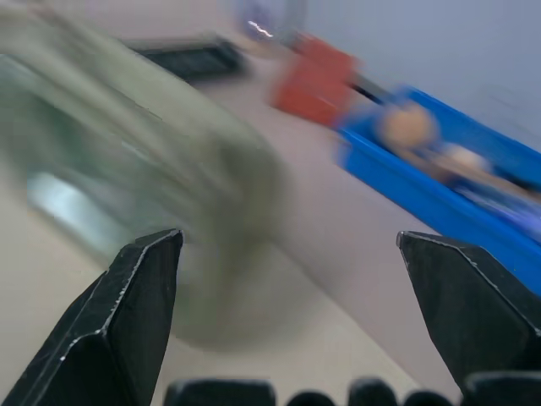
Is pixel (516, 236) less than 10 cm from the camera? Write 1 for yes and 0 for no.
0
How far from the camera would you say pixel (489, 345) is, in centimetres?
6.6 cm.
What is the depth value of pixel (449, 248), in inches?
3.1 in.
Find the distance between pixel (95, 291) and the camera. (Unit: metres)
0.064 m.
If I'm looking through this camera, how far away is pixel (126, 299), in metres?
0.063 m.
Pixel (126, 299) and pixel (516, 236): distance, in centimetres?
40.4 cm.
